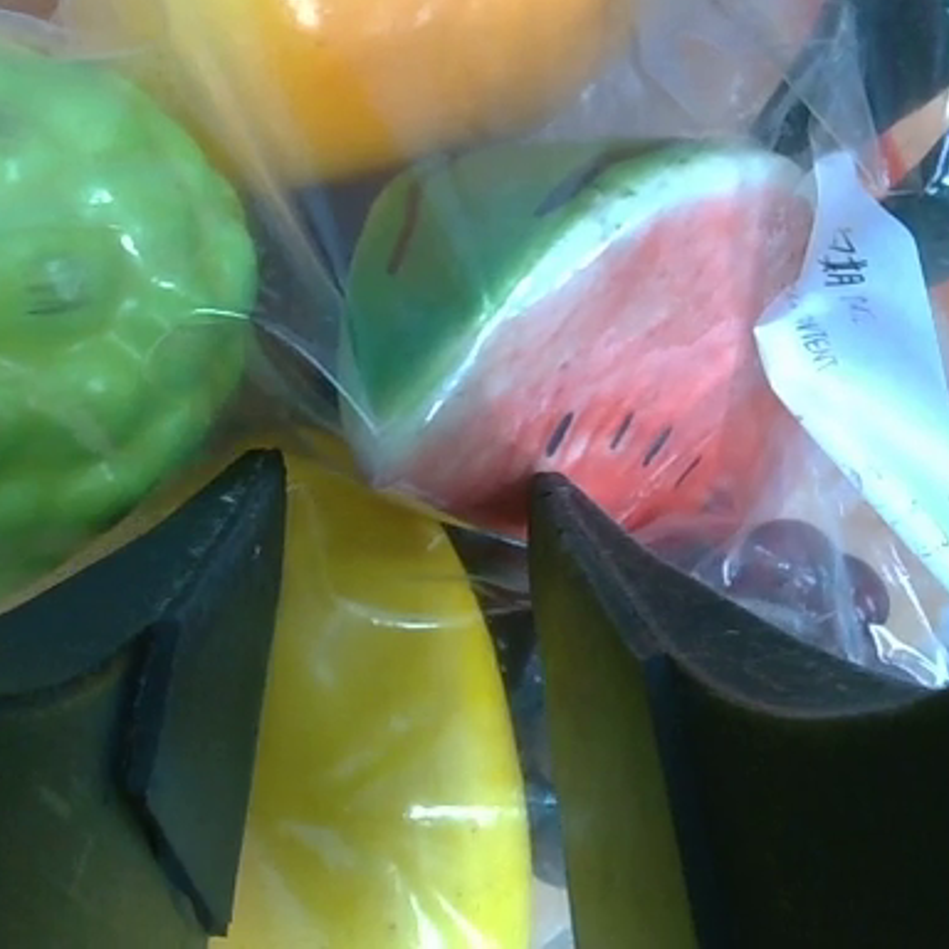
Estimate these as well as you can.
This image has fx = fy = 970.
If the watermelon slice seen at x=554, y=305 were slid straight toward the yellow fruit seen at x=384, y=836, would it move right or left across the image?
Left
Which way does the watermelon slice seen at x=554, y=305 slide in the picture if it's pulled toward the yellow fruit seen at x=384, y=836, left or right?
Left
